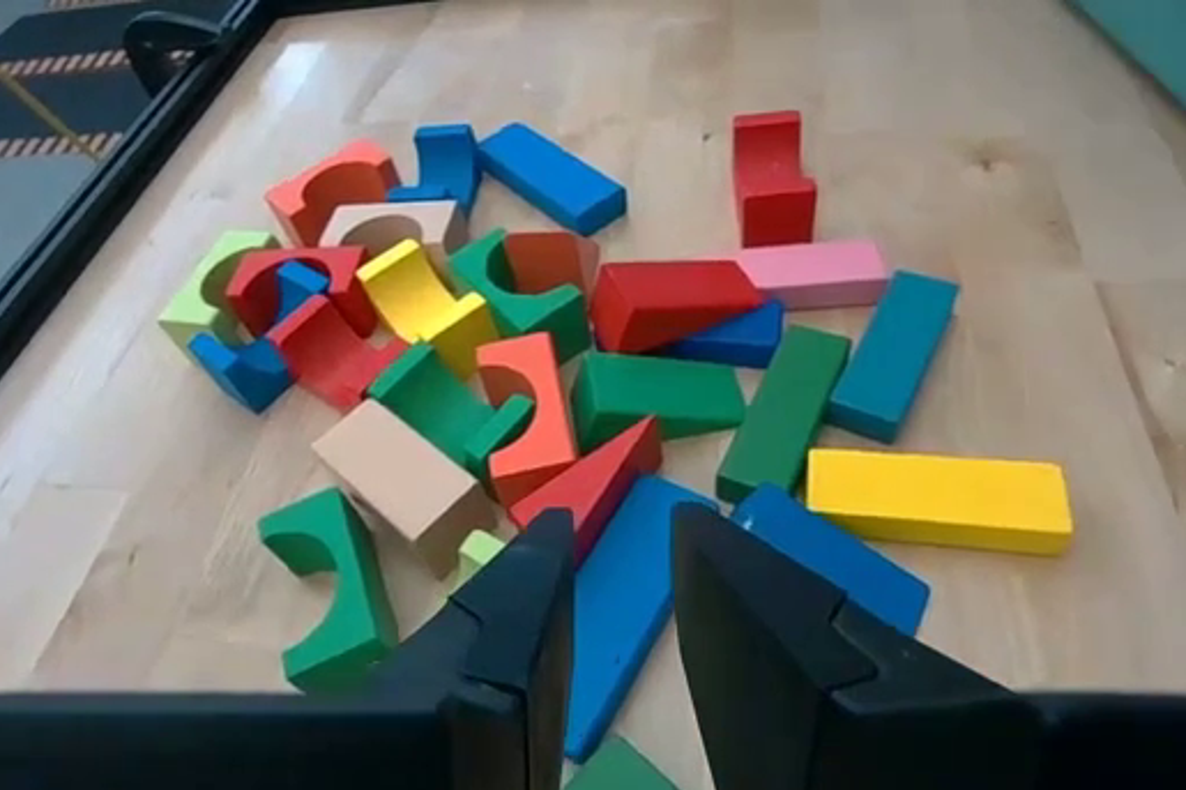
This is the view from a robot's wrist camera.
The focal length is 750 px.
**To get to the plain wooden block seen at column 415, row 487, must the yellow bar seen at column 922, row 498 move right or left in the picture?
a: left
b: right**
a

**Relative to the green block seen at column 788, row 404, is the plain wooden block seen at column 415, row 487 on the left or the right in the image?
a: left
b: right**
a

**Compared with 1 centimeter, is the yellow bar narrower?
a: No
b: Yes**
a

